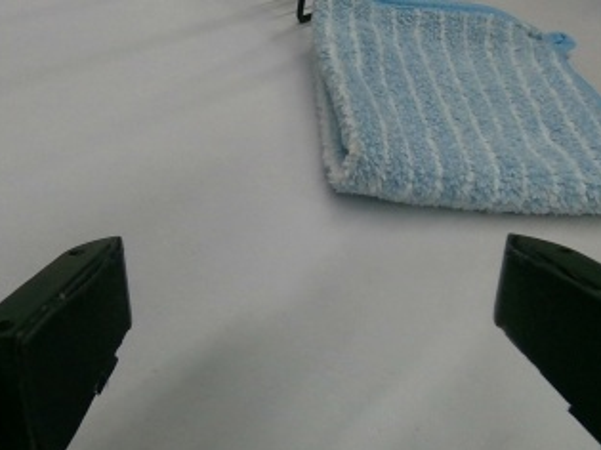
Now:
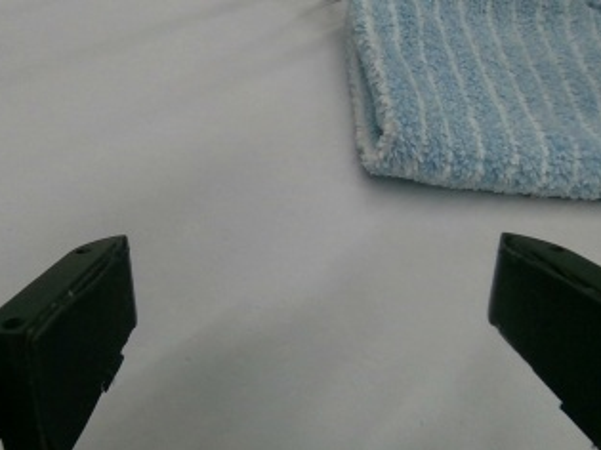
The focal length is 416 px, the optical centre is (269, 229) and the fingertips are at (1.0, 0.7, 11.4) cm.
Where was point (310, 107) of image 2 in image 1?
[279, 127]
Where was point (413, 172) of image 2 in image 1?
[377, 189]
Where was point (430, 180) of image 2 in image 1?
[393, 197]
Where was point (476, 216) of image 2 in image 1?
[436, 231]
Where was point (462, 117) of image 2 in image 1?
[421, 138]
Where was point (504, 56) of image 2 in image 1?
[458, 81]
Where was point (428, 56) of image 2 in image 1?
[388, 81]
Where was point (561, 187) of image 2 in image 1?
[514, 202]
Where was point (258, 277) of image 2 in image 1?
[234, 288]
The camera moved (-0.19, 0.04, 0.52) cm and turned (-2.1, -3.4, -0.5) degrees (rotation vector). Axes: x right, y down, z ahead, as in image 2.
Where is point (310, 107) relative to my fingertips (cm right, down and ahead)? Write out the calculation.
Same point in image 1: (279, 127)
Lens distortion: small
With the camera's turn undone = (279, 127) rotated by (2.1, 3.4, 0.5) degrees = (305, 111)
Parallax in x = 305 - 310 = -5 px, too small to triangulate
Depth by eye ~ 20.2 cm
Right of the camera = (x - centre x) * depth / focal length = (310 - 269) * 20.2 / 416 = 2.0 cm
Down from the camera = (y - centre y) * depth / focal length = (107 - 229) * 20.2 / 416 = -5.9 cm
Offset = (right, down, depth) - fingertips = (2.0, -5.9, 20.2) - (1.0, 0.7, 11.4) = (1.0, -6.6, 8.8) cm
Between the fingers? no
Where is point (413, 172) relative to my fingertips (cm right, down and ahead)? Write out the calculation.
Same point in image 1: (377, 189)
Lens distortion: small
With the camera's turn undone = (377, 189) rotated by (2.1, 3.4, 0.5) degrees = (405, 174)
Parallax in x = 405 - 413 = -8 px, too small to triangulate
Depth by eye ~ 17.0 cm
Right of the camera = (x - centre x) * depth / focal length = (413 - 269) * 17.0 / 416 = 5.9 cm
Down from the camera = (y - centre y) * depth / focal length = (172 - 229) * 17.0 / 416 = -2.3 cm
Offset = (right, down, depth) - fingertips = (5.9, -2.3, 17.0) - (1.0, 0.7, 11.4) = (4.9, -3.0, 5.6) cm
Between the fingers? no
